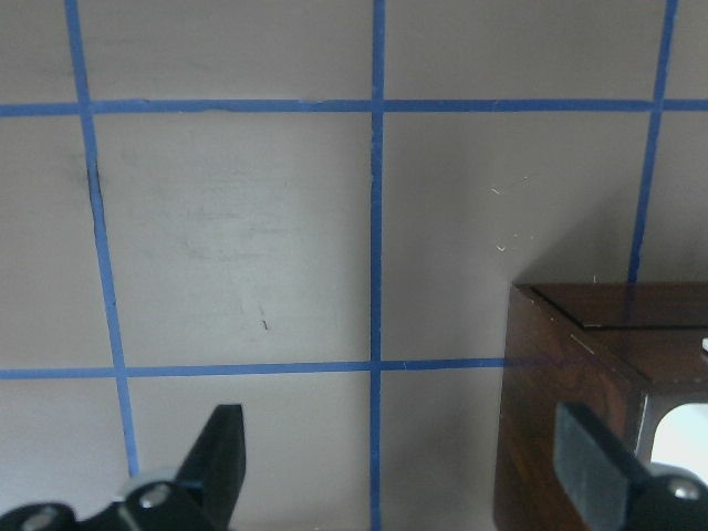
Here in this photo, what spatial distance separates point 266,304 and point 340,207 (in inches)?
4.38

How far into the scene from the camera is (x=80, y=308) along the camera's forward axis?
46.0 centimetres

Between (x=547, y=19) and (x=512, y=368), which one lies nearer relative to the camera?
(x=547, y=19)

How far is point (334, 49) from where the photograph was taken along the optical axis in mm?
423

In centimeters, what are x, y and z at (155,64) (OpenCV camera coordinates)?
(-16.8, -16.5, 42.2)

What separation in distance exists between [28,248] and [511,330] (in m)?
0.44

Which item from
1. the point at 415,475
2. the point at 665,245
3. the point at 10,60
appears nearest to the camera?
the point at 10,60

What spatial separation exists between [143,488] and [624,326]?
0.36 meters

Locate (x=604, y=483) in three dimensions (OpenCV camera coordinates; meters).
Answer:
(0.056, 0.050, 0.117)

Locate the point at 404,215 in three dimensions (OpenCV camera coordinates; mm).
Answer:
(40, -43, 452)

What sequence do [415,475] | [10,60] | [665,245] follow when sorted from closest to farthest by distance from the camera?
[10,60] < [665,245] < [415,475]

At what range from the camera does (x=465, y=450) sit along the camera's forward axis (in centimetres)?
50.2

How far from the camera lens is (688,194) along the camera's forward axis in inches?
18.04

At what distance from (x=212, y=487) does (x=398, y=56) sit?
0.39m

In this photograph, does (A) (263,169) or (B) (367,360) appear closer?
(A) (263,169)

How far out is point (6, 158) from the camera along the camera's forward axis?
1.412 ft

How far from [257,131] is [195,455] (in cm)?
35.6

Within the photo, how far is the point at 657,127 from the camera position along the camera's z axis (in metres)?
0.45

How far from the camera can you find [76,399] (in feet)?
1.57

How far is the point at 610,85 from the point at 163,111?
378mm

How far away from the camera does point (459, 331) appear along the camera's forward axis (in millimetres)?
477

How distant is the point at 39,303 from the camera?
0.46 m

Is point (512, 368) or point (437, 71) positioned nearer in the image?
point (437, 71)
